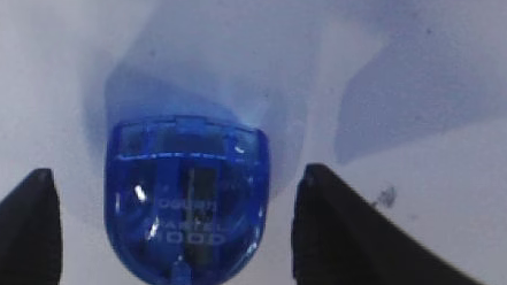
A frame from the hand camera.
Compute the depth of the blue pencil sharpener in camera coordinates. 12.4 cm
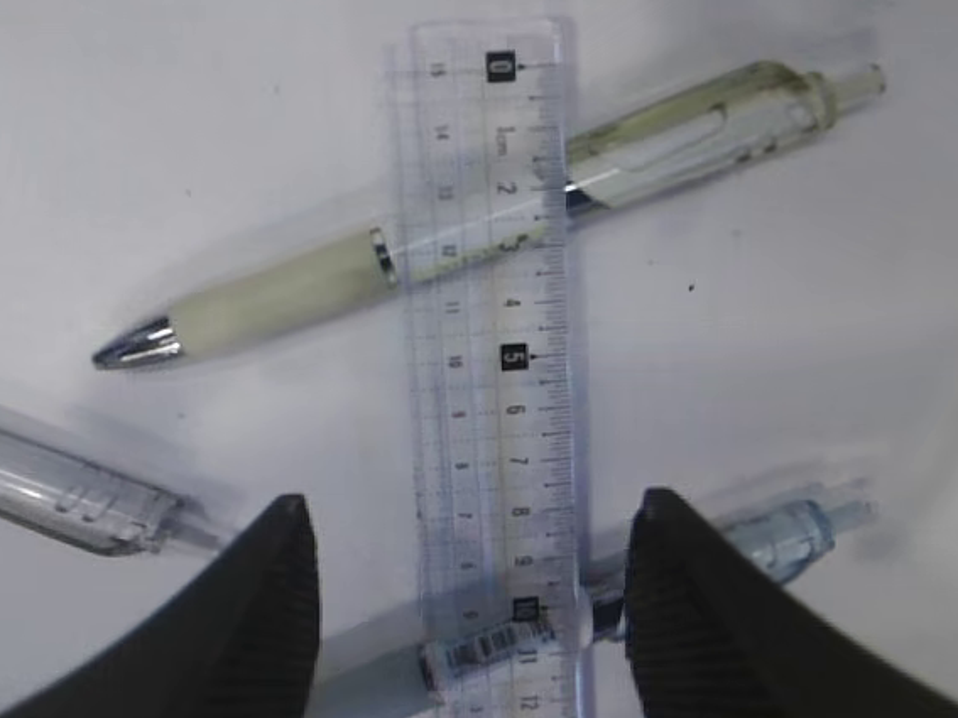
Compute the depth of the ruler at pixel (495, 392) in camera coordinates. 16.2 cm
